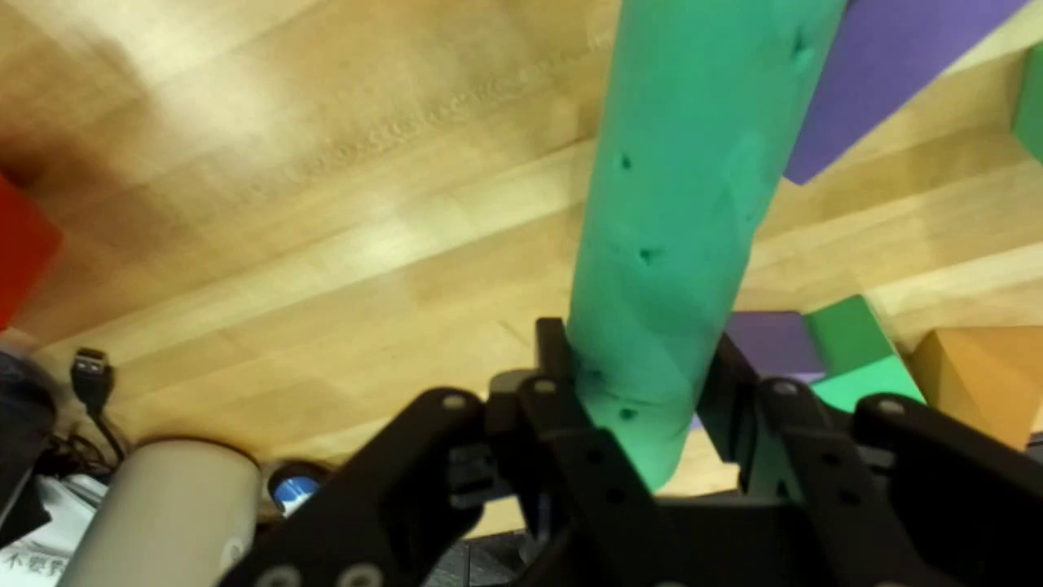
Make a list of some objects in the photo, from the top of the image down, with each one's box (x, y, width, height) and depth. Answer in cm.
- green block: [806, 296, 120, 116]; 25.8 cm
- purple block: [726, 311, 100, 73]; 26.8 cm
- orange block: [909, 326, 134, 124]; 27.1 cm
- black USB cable: [70, 348, 55, 116]; 29.5 cm
- white cylindrical container: [59, 439, 202, 148]; 32.1 cm
- white paper: [15, 477, 80, 80]; 36.6 cm

